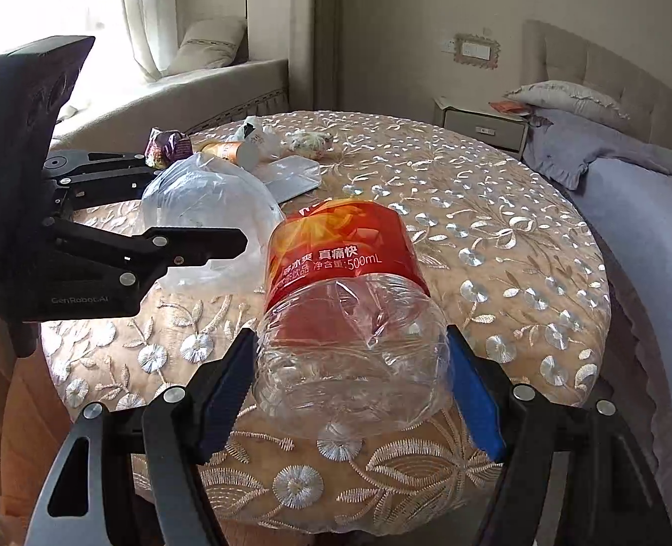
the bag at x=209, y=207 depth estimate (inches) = 6
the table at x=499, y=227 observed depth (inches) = 12
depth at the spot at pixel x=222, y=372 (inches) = 3
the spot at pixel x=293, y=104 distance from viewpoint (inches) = 47
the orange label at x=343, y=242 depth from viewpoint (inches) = 5
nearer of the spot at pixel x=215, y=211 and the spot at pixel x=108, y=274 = spot at pixel x=108, y=274
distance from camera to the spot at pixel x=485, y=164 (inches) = 17
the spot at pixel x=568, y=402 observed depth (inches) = 6
